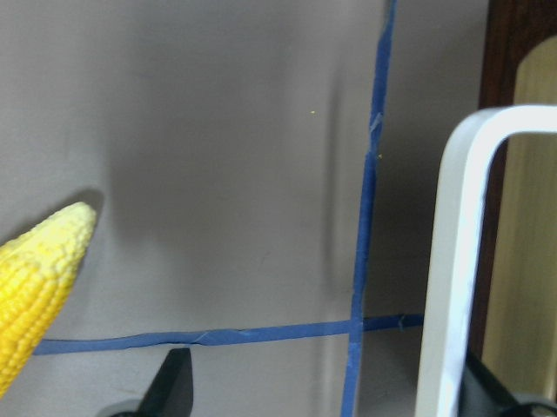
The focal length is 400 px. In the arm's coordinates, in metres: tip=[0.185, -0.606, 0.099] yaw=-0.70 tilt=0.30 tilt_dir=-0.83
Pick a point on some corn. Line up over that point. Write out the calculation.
Corn: pixel (39, 261)
Going straight down, the gripper lands at: (252, 275)
Gap right in the image ≈ -0.111 m
Gap up in the image ≈ 0.031 m
Image right, in the arm's axes = (cos(yaw), sin(yaw)) = (cos(-0.70), sin(-0.70)) = (0.765, -0.644)
Image up, in the arm's axes = (-sin(yaw), cos(yaw)) = (0.644, 0.765)
Move = gap right × image right + gap up × image up = -0.111 × (0.765, -0.644) + 0.031 × (0.644, 0.765) = (-0.065, 0.095) m
Target = tip + move = (0.185, -0.606) + (-0.065, 0.095) = (0.120, -0.511) m
Distance to move = √((-0.065)² + 0.095²) = 0.115 m
Lined up to begin with (within 0.02 m)? 0.115 ≥ 0.02, so no
